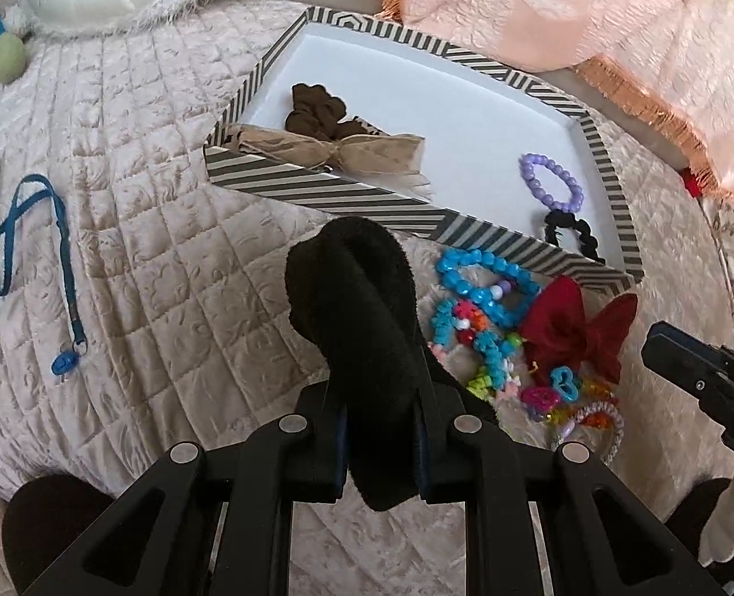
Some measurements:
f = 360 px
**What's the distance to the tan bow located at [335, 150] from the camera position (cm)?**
19.9 cm

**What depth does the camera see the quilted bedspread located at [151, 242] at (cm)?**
18.1 cm

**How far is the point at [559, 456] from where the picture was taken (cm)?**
6.6 cm

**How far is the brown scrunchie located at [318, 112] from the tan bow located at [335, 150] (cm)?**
4.6 cm

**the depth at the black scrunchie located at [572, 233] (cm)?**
26.4 cm

